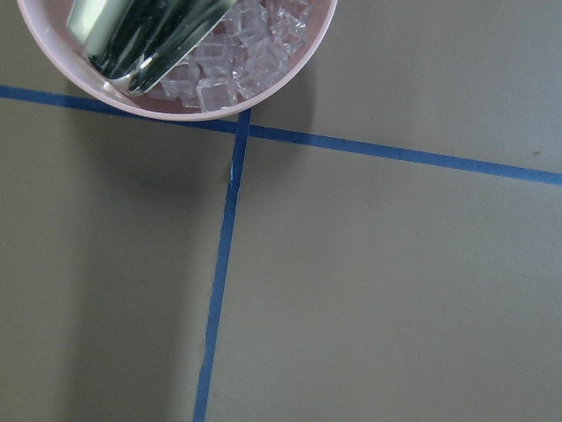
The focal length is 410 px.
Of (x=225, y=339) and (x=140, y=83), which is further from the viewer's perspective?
(x=225, y=339)

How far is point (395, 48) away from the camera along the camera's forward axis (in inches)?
13.99

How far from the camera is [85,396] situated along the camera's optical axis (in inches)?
13.43

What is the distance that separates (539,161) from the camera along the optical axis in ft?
1.20

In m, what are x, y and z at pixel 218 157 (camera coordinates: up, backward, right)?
(0.044, -0.346, -0.054)

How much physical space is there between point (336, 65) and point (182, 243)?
20.3cm

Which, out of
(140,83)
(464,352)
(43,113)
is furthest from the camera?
(464,352)

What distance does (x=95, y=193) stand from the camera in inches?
13.40

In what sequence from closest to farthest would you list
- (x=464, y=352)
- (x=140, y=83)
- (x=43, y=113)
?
(x=140, y=83) < (x=43, y=113) < (x=464, y=352)

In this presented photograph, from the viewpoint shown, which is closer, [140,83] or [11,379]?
[140,83]

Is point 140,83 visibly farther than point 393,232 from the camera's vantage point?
No

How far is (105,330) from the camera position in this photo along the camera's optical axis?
0.34 meters

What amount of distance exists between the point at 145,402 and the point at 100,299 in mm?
95

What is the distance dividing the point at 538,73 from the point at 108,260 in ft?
1.35

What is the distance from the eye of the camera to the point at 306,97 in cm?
35.1

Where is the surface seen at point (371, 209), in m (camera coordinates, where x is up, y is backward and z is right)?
(0.000, -0.356, 0.078)

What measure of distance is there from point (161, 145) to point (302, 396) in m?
0.25

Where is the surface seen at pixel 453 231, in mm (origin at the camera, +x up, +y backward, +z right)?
(-20, -361, 152)

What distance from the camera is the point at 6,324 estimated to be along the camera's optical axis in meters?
0.34

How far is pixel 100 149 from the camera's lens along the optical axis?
34.0 cm

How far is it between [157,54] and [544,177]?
0.34 meters

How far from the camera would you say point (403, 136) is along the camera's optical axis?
1.171ft

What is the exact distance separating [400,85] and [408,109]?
0.072ft
